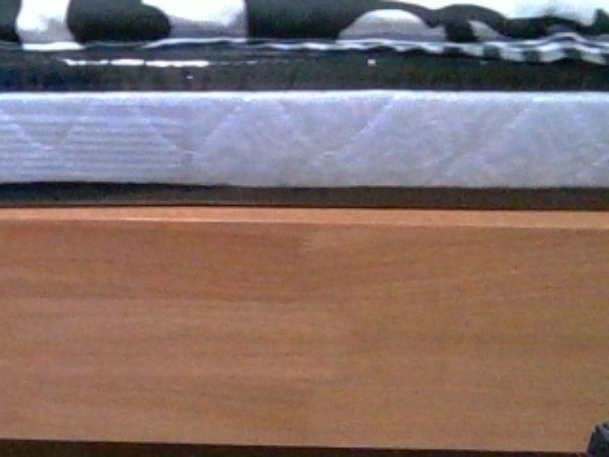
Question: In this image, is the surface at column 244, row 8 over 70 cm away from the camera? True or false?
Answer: False.

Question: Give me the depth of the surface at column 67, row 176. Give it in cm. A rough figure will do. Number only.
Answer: 39

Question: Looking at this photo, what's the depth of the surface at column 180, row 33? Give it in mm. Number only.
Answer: 396

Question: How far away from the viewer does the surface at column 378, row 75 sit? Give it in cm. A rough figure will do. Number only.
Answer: 40

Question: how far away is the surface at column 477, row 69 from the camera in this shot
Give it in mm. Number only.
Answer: 402

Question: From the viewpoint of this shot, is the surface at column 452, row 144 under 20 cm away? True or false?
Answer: False.

